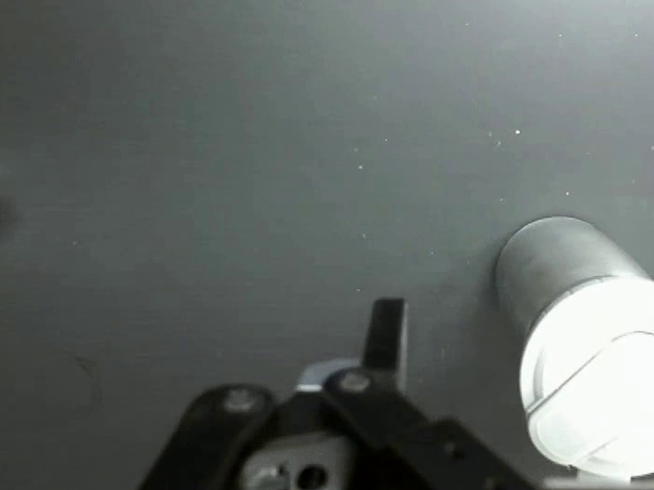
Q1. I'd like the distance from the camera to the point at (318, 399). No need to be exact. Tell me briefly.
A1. Roughly 5 in from the viewpoint.

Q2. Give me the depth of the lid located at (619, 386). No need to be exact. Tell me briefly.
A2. Approximately 10 in.

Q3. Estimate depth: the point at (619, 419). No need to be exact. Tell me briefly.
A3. Estimated at 11 in.

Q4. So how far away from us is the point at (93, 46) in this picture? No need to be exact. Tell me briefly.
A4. Its depth is about 21 in.

